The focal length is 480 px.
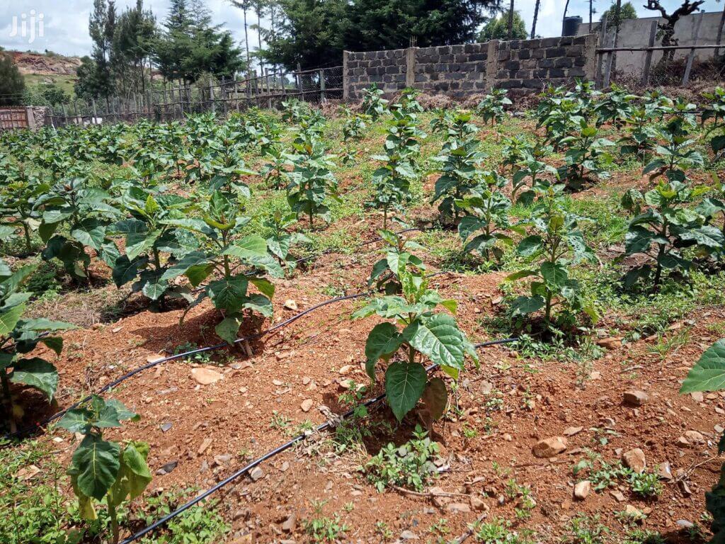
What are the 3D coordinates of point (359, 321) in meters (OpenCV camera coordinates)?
(-0.02, 0.36, 3.54)

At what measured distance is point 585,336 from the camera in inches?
126

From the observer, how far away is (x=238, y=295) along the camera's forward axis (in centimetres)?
319

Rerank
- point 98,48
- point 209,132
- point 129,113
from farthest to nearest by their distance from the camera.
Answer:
point 98,48, point 129,113, point 209,132

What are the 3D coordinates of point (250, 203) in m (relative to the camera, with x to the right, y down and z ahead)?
(-1.81, -1.10, 7.72)

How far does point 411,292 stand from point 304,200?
3617mm

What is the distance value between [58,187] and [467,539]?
4.37 m

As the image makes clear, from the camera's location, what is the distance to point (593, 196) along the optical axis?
6.46m

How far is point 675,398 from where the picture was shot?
98.0 inches

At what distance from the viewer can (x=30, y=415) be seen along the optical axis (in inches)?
119

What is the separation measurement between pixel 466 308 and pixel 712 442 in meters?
1.72

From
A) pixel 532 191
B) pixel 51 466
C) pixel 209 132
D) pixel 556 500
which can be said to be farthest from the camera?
pixel 209 132

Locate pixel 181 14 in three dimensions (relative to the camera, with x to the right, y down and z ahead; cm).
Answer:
(-1488, -2117, 3931)

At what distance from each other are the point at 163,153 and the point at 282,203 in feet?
18.1

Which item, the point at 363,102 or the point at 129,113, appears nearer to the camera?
the point at 363,102

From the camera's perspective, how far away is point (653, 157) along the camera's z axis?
7660mm

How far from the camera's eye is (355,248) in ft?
17.6

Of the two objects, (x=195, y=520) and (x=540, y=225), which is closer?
(x=195, y=520)

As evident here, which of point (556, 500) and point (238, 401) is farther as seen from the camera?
point (238, 401)

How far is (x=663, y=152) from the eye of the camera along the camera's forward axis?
199 inches

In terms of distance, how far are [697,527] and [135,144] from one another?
17400 millimetres

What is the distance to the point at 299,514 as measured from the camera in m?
2.17

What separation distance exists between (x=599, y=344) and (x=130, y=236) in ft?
11.3
